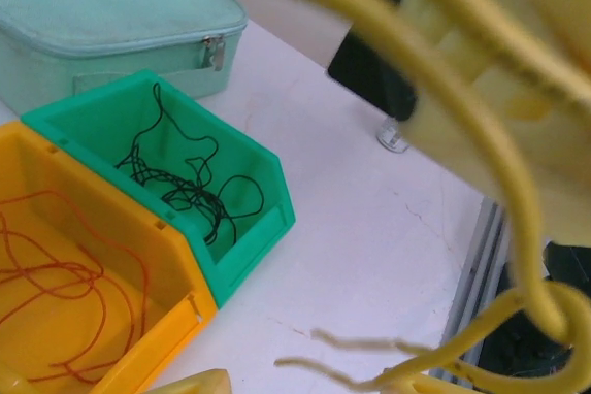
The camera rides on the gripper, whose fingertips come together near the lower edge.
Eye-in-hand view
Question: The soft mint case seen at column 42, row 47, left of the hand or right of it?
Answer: I'd say left.

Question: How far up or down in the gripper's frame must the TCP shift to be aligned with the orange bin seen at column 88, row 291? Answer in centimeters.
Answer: Go 7.8 centimeters down.

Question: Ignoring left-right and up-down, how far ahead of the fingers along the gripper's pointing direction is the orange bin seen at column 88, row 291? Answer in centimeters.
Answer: Around 15.9 centimeters forward.

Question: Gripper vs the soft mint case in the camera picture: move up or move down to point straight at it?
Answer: Up, in the camera frame.

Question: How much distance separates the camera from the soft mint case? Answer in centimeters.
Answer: Roughly 31.1 centimeters.

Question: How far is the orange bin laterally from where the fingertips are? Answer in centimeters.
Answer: It comes to 14.5 centimeters left.

